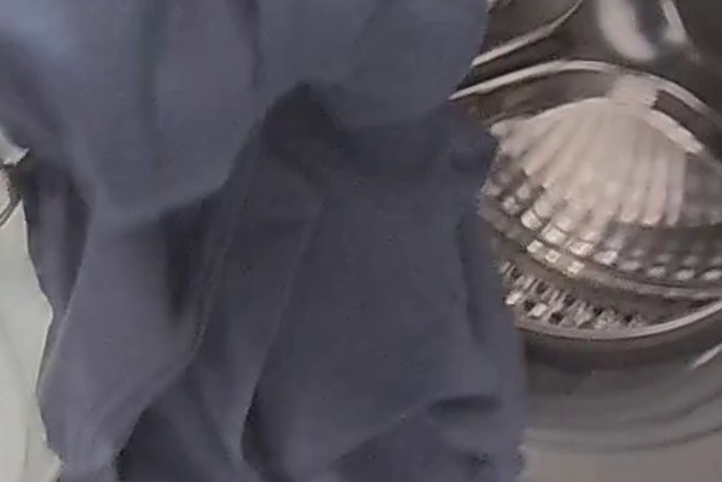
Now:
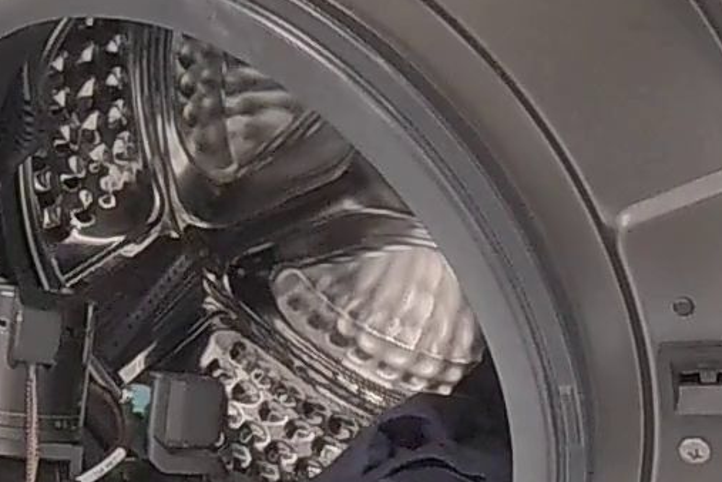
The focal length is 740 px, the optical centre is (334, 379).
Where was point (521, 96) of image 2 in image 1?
out of view
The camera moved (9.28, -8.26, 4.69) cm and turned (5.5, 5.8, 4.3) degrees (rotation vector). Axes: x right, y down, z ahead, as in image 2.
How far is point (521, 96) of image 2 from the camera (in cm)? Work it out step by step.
In image 1: out of view, so can't triangulate
Depth ≈ 16.3 cm
